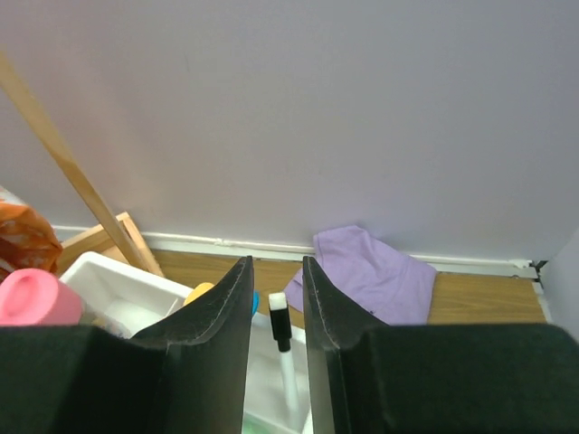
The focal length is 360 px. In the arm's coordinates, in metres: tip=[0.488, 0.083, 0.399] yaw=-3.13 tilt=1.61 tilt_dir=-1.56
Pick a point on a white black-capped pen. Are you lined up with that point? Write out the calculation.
White black-capped pen: at (281, 334)
Where the gripper would land, going straight down: (290, 374)
Offset right in the image: about -0.005 m
Offset up in the image: about 0.018 m
Image right, in the arm's axes = (cos(yaw), sin(yaw)) = (cos(-3.13), sin(-3.13)) = (-1.000, -0.012)
Image up, in the arm's axes = (-sin(yaw), cos(yaw)) = (0.012, -1.000)
Move = offset right * image right + offset up * image up = -0.005 * (-1.000, -0.012) + 0.018 * (0.012, -1.000) = (0.005, -0.018) m
New position = tip + move = (0.488, 0.083) + (0.005, -0.018) = (0.493, 0.065) m
Distance to move = sqrt(0.005^2 + (-0.018)^2) = 0.019 m
Lined up (within 0.02 m)? 0.019 < 0.02, so yes
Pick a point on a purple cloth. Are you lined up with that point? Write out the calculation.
Purple cloth: at (371, 271)
Where the gripper would land, going straight down: (290, 374)
Offset right in the image: about 0.116 m
Offset up in the image: about 0.219 m
Image right, in the arm's axes = (cos(yaw), sin(yaw)) = (cos(-3.13), sin(-3.13)) = (-1.000, -0.012)
Image up, in the arm's axes = (-sin(yaw), cos(yaw)) = (0.012, -1.000)
Move = offset right * image right + offset up * image up = 0.116 * (-1.000, -0.012) + 0.219 * (0.012, -1.000) = (-0.113, -0.220) m
New position = tip + move = (0.488, 0.083) + (-0.113, -0.220) = (0.375, -0.137) m
Distance to move = sqrt((-0.113)^2 + (-0.220)^2) = 0.247 m
Lined up (within 0.02 m)? 0.247 >= 0.02, so no
